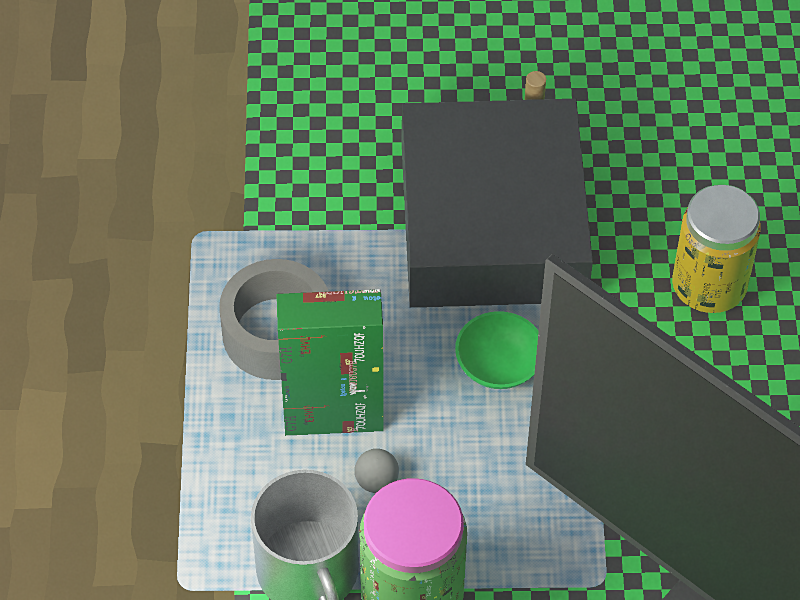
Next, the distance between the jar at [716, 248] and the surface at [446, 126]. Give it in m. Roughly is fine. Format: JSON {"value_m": 0.3}
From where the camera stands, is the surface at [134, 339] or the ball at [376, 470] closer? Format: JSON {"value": "ball at [376, 470]"}
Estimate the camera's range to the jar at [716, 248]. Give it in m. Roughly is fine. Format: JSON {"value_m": 2.2}
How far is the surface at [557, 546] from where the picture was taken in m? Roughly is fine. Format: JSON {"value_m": 2.1}
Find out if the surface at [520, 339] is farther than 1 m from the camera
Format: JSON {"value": true}
